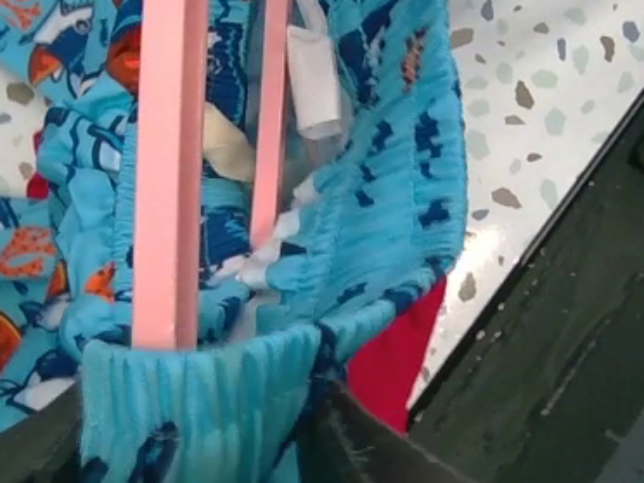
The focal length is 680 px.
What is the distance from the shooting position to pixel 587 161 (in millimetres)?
480

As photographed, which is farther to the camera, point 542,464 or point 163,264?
point 542,464

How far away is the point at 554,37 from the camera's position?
0.492m

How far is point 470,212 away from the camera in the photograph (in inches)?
18.13

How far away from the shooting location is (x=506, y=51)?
1.589 ft

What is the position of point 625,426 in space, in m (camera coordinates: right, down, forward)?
(0.193, 0.118, 0.447)

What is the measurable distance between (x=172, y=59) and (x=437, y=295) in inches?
13.70

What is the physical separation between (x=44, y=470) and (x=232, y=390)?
0.091ft

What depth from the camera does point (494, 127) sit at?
473 millimetres

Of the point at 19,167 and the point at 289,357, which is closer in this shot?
the point at 289,357

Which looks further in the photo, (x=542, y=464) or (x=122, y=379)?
(x=542, y=464)

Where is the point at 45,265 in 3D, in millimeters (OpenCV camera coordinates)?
(-162, 14, 382)

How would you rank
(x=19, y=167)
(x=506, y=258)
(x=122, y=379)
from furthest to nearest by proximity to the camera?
1. (x=506, y=258)
2. (x=19, y=167)
3. (x=122, y=379)

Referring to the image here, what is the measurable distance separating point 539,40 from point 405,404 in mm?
270

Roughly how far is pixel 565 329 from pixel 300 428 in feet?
1.226

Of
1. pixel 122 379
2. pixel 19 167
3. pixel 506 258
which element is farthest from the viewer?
pixel 506 258

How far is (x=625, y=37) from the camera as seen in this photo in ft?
1.644

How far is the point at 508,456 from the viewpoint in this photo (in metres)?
0.432

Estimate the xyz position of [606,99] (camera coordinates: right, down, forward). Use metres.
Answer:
(0.197, -0.098, 0.490)

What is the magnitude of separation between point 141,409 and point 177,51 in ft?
0.176

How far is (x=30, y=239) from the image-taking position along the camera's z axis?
15.02 inches

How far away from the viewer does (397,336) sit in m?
0.422

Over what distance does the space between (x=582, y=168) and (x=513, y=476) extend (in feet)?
0.690
